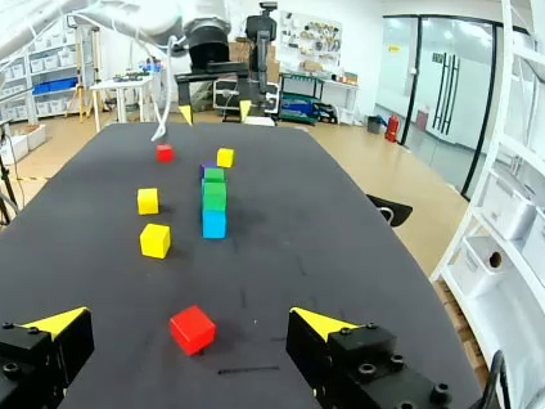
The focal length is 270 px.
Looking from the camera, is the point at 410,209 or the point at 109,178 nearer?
the point at 109,178

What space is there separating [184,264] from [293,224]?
0.189m

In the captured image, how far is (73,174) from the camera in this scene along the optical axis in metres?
0.461

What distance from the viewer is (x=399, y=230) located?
1992mm

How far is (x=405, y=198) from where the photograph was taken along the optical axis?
8.230ft

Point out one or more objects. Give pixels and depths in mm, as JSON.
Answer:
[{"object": "red cube", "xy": [193, 328], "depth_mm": 213}]

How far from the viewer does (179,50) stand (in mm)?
456

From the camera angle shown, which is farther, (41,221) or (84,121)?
(84,121)

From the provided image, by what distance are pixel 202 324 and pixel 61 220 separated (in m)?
0.304

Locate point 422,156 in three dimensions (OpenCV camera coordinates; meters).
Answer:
(2.547, -0.792, 3.987)

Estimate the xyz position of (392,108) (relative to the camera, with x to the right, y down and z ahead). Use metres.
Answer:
(2.361, -1.759, 4.561)

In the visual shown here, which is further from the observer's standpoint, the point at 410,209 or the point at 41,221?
the point at 410,209

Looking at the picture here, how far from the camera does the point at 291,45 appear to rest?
4.140m

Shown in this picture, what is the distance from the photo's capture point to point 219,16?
412mm

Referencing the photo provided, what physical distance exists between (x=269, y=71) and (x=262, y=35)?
1.464 metres

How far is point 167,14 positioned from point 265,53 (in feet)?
7.407

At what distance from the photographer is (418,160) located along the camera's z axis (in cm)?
382.9

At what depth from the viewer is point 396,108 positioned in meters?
4.460
